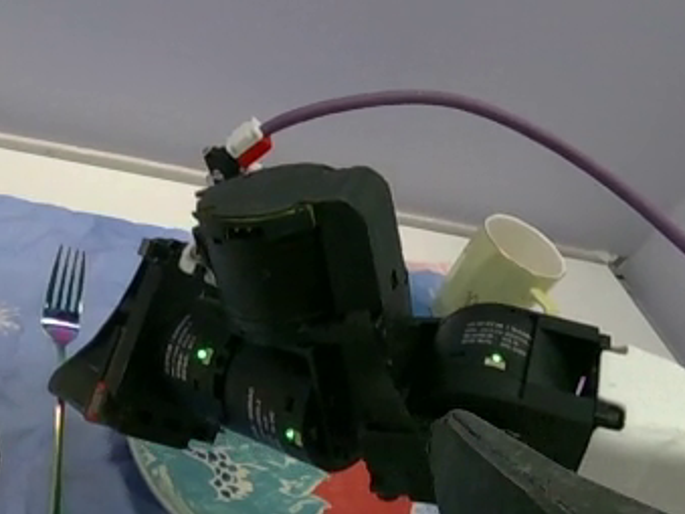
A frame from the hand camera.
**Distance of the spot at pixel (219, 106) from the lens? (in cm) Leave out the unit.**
75.9

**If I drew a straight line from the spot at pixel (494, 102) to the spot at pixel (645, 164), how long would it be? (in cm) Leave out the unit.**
24.8

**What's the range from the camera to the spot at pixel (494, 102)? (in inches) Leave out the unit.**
33.8

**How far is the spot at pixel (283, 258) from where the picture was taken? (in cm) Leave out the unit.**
28.5

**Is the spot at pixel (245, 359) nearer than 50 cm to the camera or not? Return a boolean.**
true

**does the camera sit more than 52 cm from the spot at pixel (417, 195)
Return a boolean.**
true

